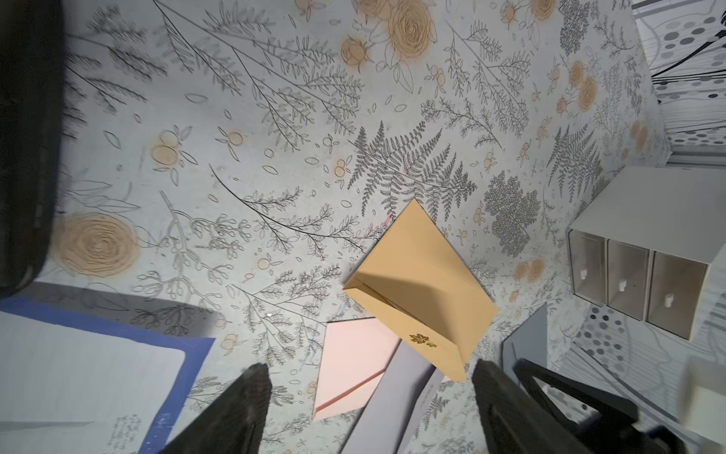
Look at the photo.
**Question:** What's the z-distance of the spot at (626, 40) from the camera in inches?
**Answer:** About 13.8 in.

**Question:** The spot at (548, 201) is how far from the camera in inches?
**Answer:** 14.4 in.

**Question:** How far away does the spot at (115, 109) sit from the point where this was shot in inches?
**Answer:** Its depth is about 5.8 in.

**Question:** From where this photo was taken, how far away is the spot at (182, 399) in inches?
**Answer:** Maybe 7.9 in.

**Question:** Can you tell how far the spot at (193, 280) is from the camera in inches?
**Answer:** Its depth is about 7.4 in.

